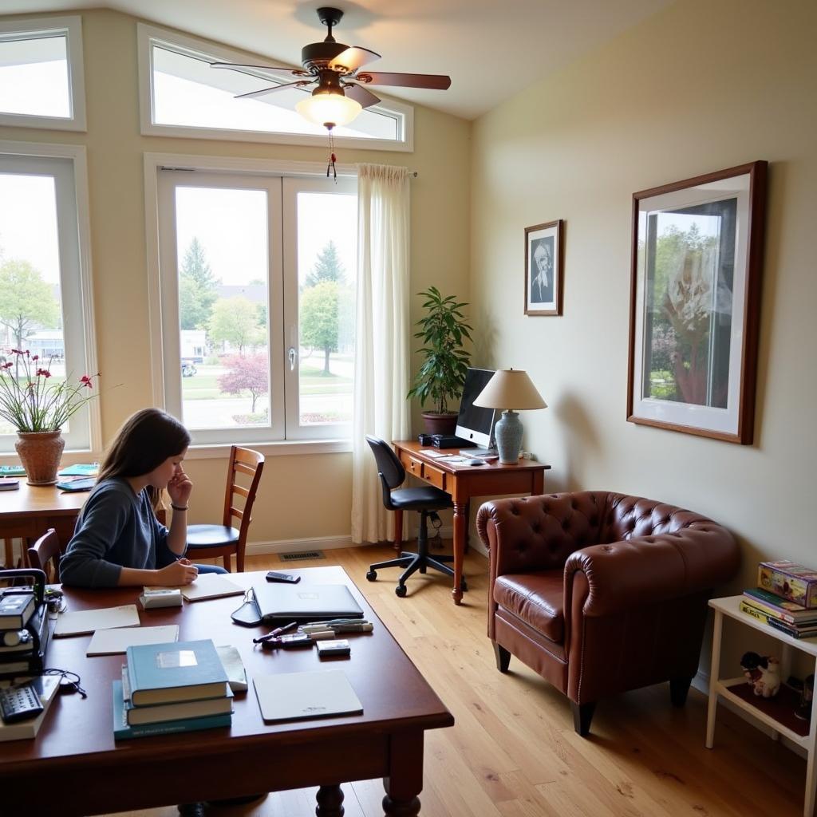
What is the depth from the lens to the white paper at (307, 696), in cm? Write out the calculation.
Edges: (256, 700), (355, 691)
Actual size across the view ≈ 19.6 cm
Size in pixels = sqrt((355 - 256)^2 + (700 - 691)^2) = 99 px
Focal length ≈ 740 px
Depth = focal length * actual size / size in pixels = 740 * 19.6 / 99 = 146.5 cm
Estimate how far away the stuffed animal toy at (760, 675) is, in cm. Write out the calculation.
Edges: (760, 654), (760, 697)
Actual size across the view ≈ 15.0 cm
Size in pixels = 697 - 654 = 43 px
Depth = focal length * actual size / size in pixels = 740 * 15.0 / 43 = 258.1 cm
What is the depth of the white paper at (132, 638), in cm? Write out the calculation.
Edges: (88, 644), (178, 636)
Actual size across the view ≈ 21.1 cm
Size in pixels = sqrt((178 - 88)^2 + (644 - 636)^2) = 90 px
Depth = focal length * actual size / size in pixels = 740 * 21.1 / 90 = 173.5 cm
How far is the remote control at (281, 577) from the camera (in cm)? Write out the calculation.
Edges: (265, 576), (301, 579)
Actual size across the view ≈ 10.4 cm
Size in pixels = sqrt((301 - 265)^2 + (579 - 576)^2) = 36 px
Depth = focal length * actual size / size in pixels = 740 * 10.4 / 36 = 213.8 cm
